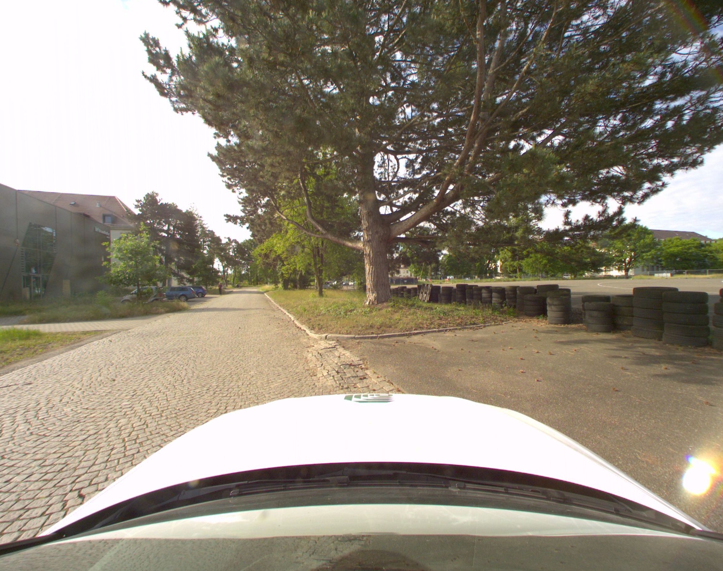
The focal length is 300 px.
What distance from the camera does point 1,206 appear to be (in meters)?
24.9

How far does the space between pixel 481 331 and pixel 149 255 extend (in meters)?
21.1

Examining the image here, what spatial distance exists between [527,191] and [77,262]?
47.5m

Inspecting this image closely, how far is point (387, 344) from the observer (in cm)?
638

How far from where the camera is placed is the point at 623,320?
24.6ft

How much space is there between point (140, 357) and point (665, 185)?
1397 cm

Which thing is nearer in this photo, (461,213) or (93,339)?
(461,213)

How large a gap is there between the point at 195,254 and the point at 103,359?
4886 centimetres

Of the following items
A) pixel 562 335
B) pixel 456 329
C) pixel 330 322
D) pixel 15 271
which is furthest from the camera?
pixel 15 271

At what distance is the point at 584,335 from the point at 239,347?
831 centimetres

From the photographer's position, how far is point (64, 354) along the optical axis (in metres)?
6.89

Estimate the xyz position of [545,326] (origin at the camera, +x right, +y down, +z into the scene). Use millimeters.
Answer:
(5311, 1153, 8555)

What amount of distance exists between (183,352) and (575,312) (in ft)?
41.2

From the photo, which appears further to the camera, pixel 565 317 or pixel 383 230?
pixel 383 230

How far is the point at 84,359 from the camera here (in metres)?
6.28

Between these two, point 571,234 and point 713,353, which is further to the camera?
point 571,234

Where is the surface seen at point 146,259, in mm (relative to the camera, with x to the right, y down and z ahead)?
(-13668, -1653, 19106)

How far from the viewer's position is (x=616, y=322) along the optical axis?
25.2 ft

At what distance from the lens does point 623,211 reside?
10459 millimetres

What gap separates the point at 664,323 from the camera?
6.40 metres

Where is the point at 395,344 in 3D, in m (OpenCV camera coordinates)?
(0.75, 1.28, 6.54)

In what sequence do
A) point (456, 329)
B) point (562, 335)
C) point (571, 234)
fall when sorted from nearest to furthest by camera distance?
1. point (562, 335)
2. point (456, 329)
3. point (571, 234)

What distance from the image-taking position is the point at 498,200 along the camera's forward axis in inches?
194
